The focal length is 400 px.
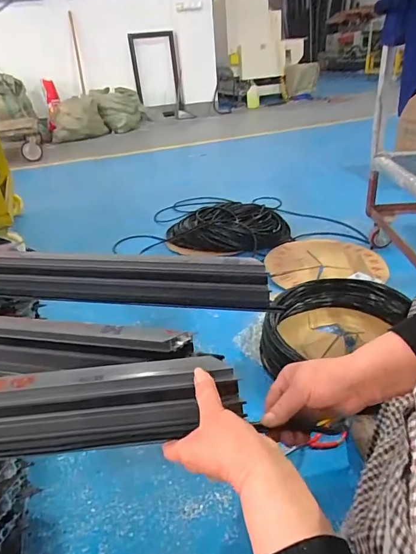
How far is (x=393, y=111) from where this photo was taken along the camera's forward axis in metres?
1.454

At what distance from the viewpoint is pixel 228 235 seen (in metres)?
1.734

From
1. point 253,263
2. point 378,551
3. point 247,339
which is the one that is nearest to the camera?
point 378,551

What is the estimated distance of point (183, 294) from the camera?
643 mm

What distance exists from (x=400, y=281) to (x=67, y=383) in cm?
132.7

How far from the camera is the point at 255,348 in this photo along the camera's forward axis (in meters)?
1.202

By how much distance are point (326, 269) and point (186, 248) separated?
0.630 metres

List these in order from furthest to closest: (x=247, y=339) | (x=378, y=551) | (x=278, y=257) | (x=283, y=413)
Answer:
(x=278, y=257), (x=247, y=339), (x=283, y=413), (x=378, y=551)

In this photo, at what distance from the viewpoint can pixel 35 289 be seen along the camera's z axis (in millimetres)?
701

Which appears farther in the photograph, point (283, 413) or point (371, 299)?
point (371, 299)

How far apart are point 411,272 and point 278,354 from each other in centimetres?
70.6

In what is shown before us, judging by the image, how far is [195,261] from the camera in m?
0.624

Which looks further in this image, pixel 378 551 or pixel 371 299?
pixel 371 299

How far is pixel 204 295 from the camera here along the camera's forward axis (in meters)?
0.636

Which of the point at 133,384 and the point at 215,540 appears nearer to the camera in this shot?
the point at 133,384

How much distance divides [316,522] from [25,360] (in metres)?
0.405

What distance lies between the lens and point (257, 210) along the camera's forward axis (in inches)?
75.35

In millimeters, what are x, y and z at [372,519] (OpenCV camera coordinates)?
(147, 218, 359)

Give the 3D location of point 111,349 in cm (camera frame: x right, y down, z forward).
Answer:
(-11.8, 8.8, 49.1)

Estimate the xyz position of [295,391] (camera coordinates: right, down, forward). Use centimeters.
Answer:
(9.0, 11.7, 40.9)

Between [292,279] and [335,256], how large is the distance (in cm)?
24.1

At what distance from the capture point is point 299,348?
1177 millimetres

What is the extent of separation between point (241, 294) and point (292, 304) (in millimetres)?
710
